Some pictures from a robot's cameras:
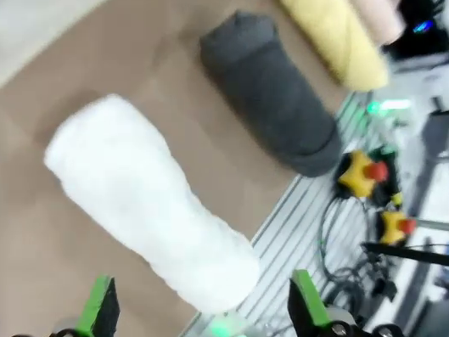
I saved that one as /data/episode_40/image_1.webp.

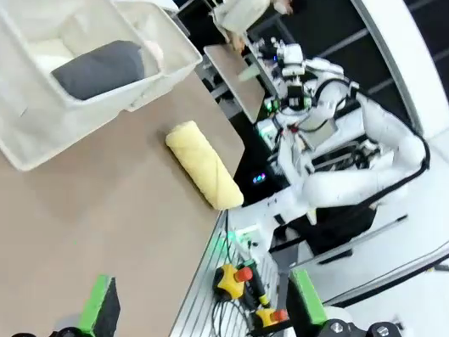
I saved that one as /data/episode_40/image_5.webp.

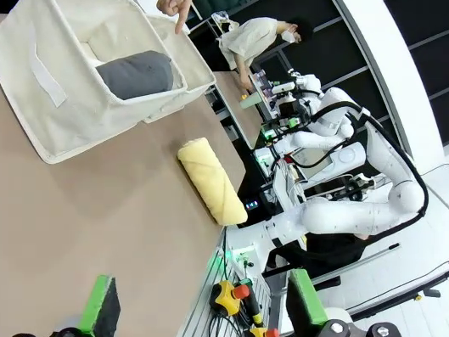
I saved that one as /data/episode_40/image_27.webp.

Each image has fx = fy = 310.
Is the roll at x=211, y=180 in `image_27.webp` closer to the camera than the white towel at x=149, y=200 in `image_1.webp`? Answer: Nope
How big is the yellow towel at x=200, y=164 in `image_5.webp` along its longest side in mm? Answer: 221
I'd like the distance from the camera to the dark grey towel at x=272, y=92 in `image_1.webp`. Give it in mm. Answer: 285
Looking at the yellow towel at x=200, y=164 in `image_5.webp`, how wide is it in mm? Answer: 82
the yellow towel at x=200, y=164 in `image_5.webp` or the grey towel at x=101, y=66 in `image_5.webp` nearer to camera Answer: grey towel
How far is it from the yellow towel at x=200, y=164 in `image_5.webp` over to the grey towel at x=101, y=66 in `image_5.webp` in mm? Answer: 351
